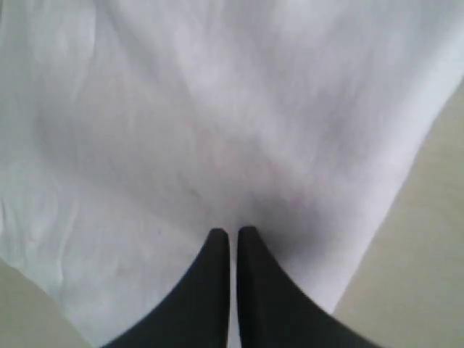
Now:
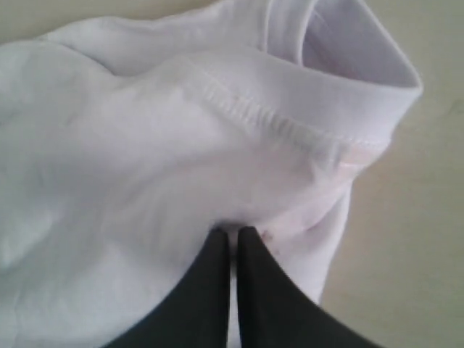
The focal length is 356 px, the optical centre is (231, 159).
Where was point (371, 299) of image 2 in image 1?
out of view
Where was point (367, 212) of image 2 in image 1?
out of view
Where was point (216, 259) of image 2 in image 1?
on the gripper
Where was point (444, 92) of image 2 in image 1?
out of view
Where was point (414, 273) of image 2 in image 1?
out of view
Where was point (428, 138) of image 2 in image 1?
out of view
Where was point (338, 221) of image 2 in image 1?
out of view
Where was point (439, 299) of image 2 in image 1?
out of view
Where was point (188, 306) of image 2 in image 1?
on the gripper
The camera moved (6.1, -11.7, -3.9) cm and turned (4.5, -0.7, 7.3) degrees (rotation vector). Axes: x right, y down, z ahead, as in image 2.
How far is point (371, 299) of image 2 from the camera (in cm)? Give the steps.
In image 1: out of view, so can't triangulate
Estimated depth ≈ 14.5 cm
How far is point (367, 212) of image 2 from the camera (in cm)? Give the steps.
In image 1: out of view, so can't triangulate
Estimated depth ≈ 14.4 cm
